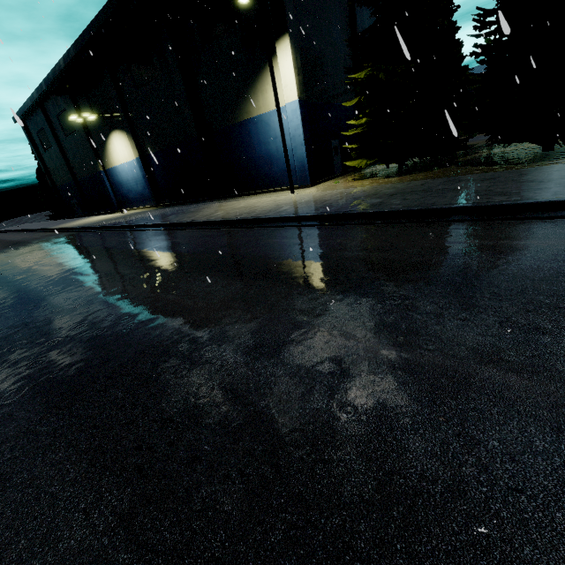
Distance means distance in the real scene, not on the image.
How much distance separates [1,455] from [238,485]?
2.64m

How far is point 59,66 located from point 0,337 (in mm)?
38690

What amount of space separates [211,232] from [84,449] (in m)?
9.81

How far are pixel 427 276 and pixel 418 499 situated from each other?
347 centimetres

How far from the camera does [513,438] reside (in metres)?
2.07

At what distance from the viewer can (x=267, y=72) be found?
18188 mm

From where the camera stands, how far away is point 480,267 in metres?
4.55

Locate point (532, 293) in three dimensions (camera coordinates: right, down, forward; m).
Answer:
(3.22, 0.14, 3.63)

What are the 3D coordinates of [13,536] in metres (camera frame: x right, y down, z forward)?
(-2.02, 1.91, 2.12)

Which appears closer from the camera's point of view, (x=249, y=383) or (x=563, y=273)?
(x=249, y=383)

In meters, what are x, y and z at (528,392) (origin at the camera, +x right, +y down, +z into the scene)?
(2.07, 0.93, 2.38)

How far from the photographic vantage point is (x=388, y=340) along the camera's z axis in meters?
3.34

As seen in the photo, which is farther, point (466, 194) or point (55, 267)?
point (55, 267)

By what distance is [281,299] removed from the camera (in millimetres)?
4863

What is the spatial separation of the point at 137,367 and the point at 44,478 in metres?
1.44

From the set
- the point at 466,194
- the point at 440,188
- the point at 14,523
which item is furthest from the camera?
the point at 440,188

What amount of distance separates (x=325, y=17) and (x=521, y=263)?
23714 mm

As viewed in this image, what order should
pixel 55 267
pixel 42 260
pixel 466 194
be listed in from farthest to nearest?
1. pixel 42 260
2. pixel 55 267
3. pixel 466 194

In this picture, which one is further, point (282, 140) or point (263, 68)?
point (263, 68)

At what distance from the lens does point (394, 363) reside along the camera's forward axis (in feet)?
9.80

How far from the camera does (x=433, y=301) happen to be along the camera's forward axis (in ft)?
12.8

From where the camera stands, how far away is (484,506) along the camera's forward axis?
68.6 inches

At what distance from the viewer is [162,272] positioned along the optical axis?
7793mm
